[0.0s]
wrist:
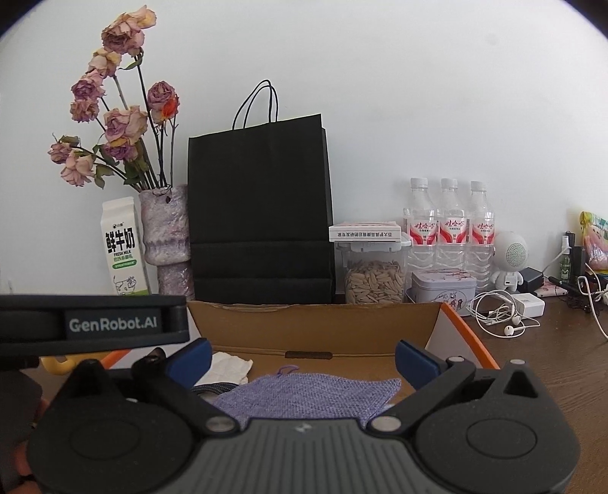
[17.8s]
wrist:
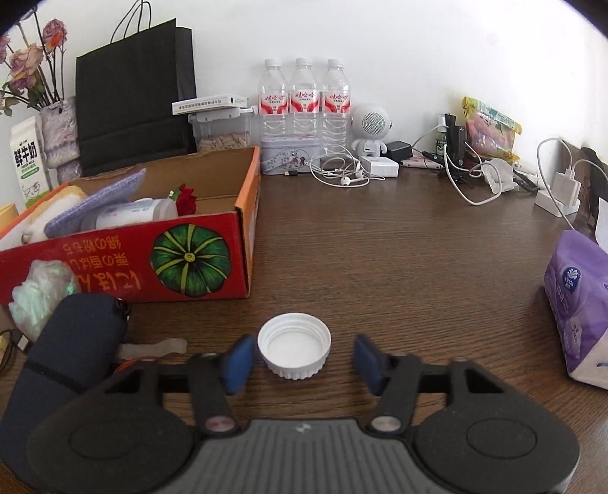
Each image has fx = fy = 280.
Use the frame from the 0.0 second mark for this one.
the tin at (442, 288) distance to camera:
411 mm
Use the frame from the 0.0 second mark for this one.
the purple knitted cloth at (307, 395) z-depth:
171 mm
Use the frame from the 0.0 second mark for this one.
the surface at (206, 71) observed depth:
496 mm
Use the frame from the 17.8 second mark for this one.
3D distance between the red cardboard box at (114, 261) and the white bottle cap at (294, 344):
143 mm
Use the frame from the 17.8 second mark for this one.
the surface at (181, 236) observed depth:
170 mm
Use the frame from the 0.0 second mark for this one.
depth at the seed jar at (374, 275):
439 mm
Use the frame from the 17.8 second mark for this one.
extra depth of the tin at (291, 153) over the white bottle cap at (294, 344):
308 mm
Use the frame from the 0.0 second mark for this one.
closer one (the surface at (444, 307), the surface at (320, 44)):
the surface at (444, 307)
